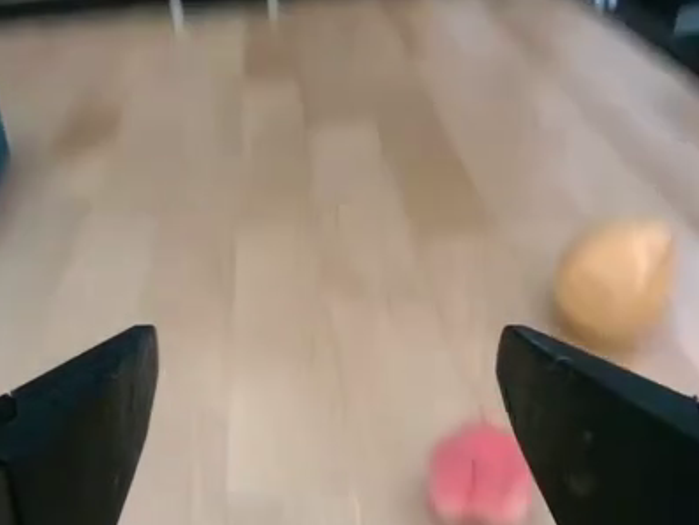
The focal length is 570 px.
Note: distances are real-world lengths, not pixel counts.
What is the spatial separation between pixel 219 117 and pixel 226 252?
0.523 ft

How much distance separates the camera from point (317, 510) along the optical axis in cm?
20.0

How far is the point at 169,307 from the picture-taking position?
271mm

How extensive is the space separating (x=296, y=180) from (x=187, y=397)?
165 mm

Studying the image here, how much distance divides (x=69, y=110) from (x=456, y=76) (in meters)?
0.31

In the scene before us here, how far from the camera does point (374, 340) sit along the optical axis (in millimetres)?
258

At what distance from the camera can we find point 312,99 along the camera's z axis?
0.44 m

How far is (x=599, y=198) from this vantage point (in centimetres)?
33.9

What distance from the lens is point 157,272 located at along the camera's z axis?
29.1 cm

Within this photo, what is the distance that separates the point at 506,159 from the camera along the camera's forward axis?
37.1 centimetres

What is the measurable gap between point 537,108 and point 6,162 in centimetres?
37.9

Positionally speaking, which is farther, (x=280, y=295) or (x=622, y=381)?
(x=280, y=295)

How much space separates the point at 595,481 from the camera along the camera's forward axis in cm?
8.0

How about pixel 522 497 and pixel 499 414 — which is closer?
pixel 522 497

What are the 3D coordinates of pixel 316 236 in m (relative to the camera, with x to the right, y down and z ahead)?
(-0.019, -0.014, 0.313)

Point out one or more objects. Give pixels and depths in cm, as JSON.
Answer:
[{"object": "berry", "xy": [481, 473], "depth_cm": 18.7}]

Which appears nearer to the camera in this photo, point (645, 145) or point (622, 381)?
point (622, 381)

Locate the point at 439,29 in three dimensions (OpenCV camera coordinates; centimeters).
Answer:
(8.1, -21.8, 54.3)
